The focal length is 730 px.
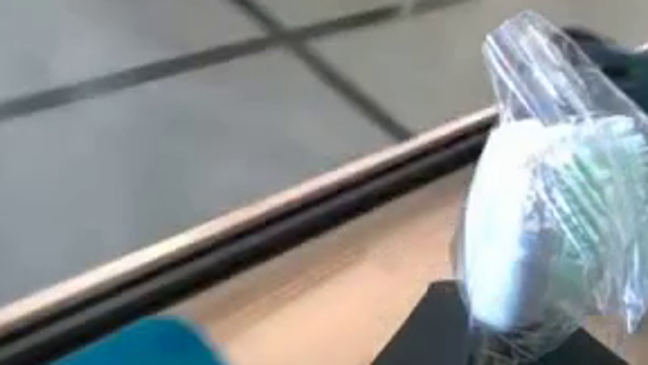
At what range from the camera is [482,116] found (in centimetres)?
57.3

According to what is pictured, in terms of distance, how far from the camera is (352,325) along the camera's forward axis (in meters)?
0.414

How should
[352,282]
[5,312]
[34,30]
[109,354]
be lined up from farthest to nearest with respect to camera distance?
[34,30] → [352,282] → [5,312] → [109,354]

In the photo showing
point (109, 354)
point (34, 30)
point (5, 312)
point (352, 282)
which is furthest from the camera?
point (34, 30)

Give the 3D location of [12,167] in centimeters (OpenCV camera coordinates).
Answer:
(-70.5, -3.2, 176.7)

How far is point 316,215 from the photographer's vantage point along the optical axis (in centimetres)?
46.4

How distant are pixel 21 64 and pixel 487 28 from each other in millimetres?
1565

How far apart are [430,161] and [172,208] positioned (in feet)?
4.191

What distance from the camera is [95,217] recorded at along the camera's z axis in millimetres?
1675

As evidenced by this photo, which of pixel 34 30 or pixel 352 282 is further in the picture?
pixel 34 30

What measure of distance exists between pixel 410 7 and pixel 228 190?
126.6 centimetres

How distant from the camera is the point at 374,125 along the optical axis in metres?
2.101

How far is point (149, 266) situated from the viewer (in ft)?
1.354

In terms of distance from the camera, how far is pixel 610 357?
7.5cm

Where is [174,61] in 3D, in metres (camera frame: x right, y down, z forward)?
(-0.427, -0.349, 2.207)

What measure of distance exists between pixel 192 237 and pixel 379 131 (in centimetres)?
166.6

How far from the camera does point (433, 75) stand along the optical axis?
2.371m

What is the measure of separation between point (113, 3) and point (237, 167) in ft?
2.894

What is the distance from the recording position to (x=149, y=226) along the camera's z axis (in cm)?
167.0

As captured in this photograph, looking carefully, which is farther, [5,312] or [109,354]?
[5,312]

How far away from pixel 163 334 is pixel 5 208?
1.472 meters

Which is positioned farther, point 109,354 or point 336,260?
point 336,260

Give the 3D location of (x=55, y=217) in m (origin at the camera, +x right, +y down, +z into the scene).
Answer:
(-0.576, 0.077, 1.661)
